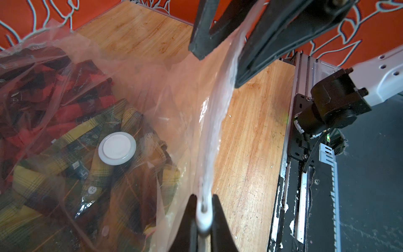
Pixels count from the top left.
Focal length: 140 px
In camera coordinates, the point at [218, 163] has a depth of 312 mm.
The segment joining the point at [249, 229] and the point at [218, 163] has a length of 125 mm.
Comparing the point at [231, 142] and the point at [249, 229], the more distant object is the point at [231, 142].
